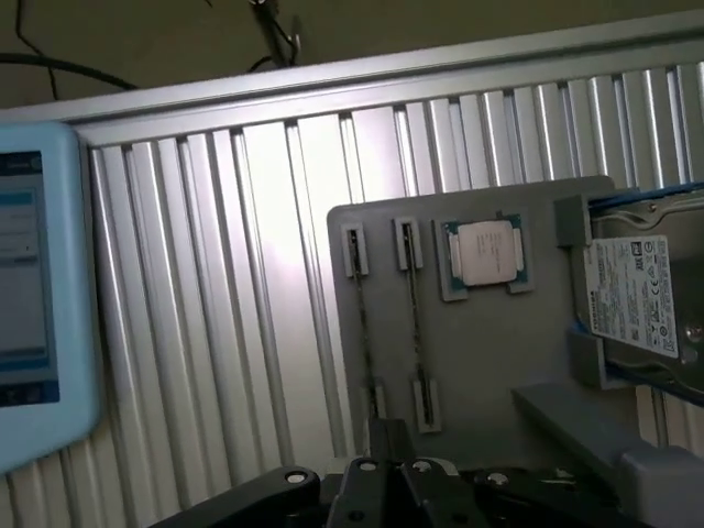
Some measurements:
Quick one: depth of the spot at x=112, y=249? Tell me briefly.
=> 313 millimeters from the camera.
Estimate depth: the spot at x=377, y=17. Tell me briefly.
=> The camera is 1153 millimeters from the spot at x=377, y=17.
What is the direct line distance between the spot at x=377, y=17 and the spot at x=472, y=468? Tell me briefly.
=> It's about 1177 millimeters.
